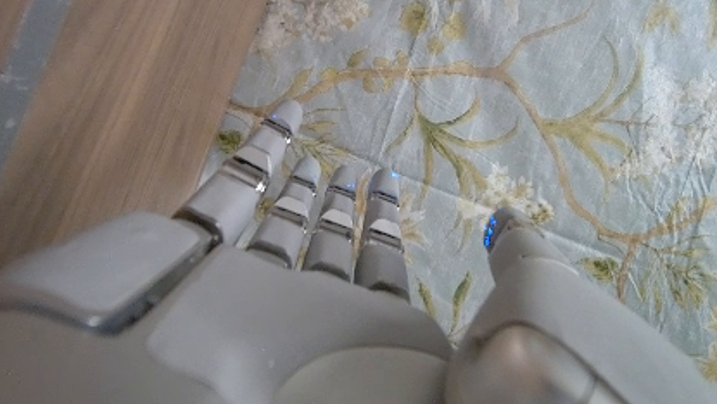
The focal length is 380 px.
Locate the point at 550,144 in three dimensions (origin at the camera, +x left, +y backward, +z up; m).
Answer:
(-0.209, -0.417, 0.059)

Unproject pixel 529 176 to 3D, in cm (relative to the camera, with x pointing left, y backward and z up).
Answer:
(-18.8, -42.2, 2.6)

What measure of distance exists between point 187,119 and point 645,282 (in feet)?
1.661

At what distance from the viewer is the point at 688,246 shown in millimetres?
434

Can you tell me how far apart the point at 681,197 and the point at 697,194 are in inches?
0.72

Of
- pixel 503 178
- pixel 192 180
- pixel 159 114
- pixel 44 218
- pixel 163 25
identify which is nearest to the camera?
pixel 44 218

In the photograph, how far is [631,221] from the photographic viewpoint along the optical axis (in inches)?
16.89

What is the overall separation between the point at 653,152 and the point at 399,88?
285 millimetres

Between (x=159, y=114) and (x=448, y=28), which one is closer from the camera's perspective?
(x=159, y=114)

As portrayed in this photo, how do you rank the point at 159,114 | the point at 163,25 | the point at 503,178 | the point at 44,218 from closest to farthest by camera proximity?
the point at 44,218 < the point at 163,25 < the point at 159,114 < the point at 503,178

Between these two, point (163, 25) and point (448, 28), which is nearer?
point (163, 25)

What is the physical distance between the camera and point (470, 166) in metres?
0.420

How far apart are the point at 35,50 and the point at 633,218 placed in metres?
0.522

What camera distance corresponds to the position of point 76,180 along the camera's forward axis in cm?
21.3

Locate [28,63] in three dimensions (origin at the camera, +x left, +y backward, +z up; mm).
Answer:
(138, -157, 54)

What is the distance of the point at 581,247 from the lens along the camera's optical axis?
433 millimetres

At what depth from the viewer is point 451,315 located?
0.439 m

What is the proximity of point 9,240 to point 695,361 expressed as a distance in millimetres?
635

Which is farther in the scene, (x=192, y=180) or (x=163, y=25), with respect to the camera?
(x=192, y=180)

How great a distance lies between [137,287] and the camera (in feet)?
0.204

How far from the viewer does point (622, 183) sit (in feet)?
1.387

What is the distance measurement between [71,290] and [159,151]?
0.269 metres

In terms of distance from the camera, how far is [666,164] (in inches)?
16.58
